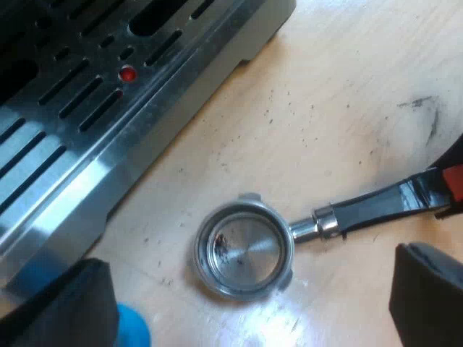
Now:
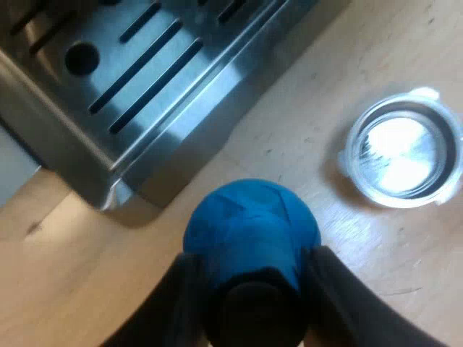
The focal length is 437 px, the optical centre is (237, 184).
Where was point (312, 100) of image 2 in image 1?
[181, 191]
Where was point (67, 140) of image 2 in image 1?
out of view
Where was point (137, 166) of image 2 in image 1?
[2, 264]
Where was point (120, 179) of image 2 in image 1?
out of view
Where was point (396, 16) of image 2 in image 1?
[243, 119]
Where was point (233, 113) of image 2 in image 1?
[103, 207]
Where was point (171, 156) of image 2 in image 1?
[39, 251]
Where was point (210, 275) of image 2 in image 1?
moved
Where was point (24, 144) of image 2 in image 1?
out of view
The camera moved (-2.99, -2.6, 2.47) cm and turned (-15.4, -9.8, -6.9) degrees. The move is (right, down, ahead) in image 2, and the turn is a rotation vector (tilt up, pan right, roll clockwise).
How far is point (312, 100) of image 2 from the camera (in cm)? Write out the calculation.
Same point in image 1: (181, 191)
Lens distortion: small
Corrected for the turn = (181, 191) rotated by (15.4, 9.8, 6.9) degrees = (263, 69)
Parallax in x = 263 - 312 = -49 px
Pixels from centre = 263 - 237 = 26 px
Depth = (focal length * move right - pixels from centre * move ahead) / parallax = (437 * (-2.99) - 26 * 2.47) / (-49) = (-1306.63 - 64.22) / (-49) = -1370.85 / (-49) = 28.0 cm
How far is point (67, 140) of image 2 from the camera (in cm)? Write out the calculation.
Same point in image 1: out of view, so can't triangulate
Depth by eye: about 22.3 cm
